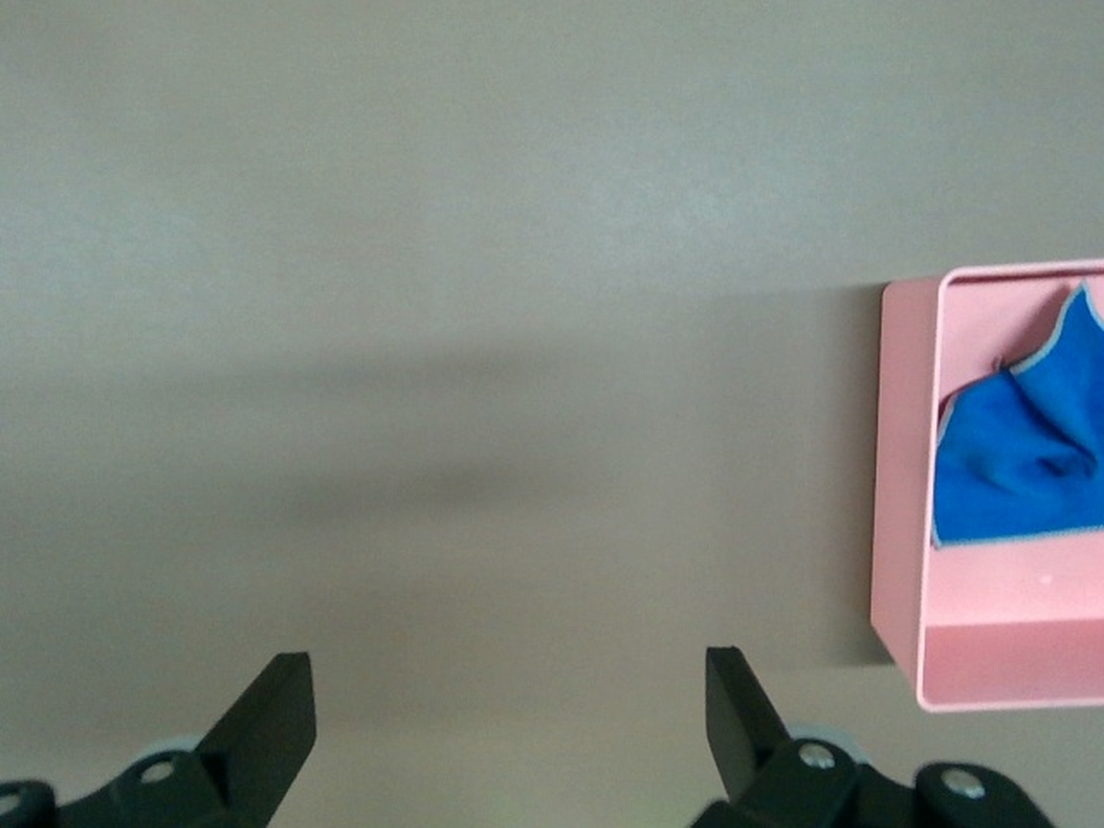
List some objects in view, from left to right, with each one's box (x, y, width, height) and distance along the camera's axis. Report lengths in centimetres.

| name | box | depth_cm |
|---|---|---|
| pink plastic bin | [871, 260, 233, 452] | 58.2 |
| blue cloth | [933, 285, 171, 260] | 53.0 |

